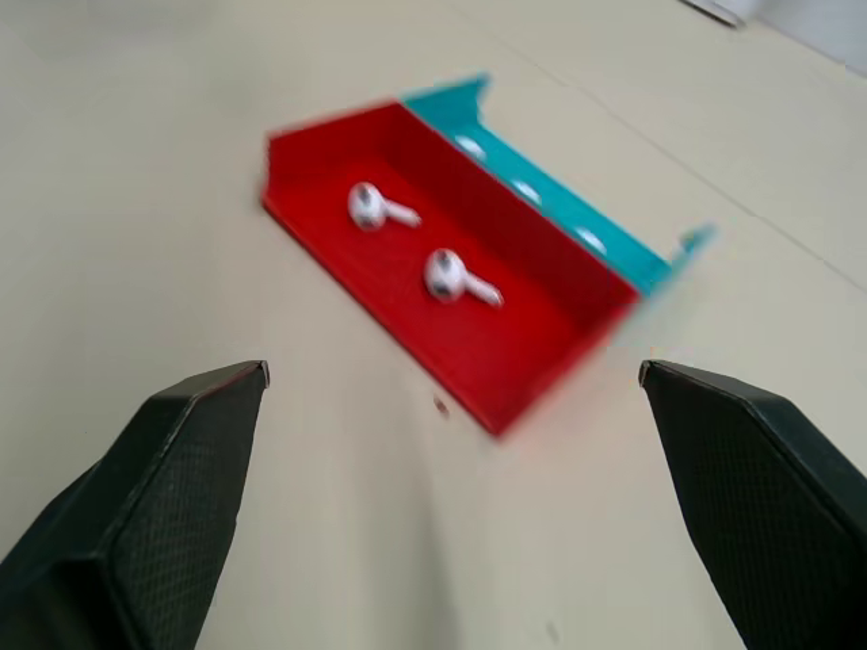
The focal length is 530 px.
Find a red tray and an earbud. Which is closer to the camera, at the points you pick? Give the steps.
Red tray: at (495, 358), depth ≈ 22.1 cm
Earbud: at (369, 206), depth ≈ 24.4 cm
Comparison: 22.1 < 24.4
Answer: red tray
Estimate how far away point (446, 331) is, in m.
0.225
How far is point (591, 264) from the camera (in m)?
0.225
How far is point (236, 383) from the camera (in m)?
0.087
